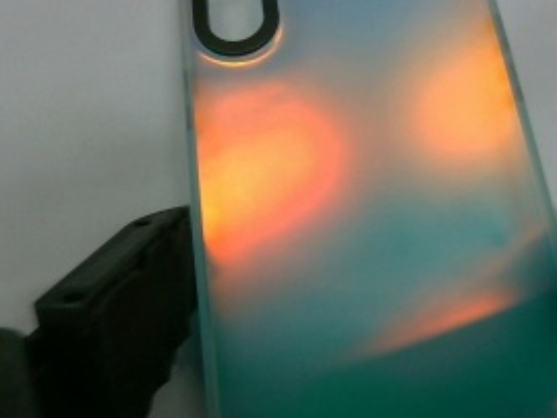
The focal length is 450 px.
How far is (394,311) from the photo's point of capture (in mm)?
82

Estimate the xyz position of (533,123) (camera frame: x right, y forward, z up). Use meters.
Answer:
(0.057, 0.094, 0.019)

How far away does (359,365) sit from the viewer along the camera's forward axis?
0.081 metres

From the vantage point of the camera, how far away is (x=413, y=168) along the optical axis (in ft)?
0.287

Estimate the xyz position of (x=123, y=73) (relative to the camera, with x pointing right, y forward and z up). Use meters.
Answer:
(-0.038, 0.119, 0.034)

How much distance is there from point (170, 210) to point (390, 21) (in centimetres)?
6.1

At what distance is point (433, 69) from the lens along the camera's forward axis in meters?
0.093

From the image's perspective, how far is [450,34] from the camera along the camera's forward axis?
0.312 feet

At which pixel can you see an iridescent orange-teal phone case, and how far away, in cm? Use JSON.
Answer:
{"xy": [365, 178], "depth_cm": 8.8}

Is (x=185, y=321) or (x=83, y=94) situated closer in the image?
(x=185, y=321)

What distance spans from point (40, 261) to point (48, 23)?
6.2cm

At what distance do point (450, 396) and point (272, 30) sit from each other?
8.1 cm

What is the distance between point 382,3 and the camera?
0.322 feet

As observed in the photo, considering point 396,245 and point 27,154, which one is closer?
point 396,245

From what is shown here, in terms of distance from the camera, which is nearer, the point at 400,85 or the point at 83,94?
the point at 400,85

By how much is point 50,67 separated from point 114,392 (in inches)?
3.52

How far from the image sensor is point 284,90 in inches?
3.70

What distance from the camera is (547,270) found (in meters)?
0.079
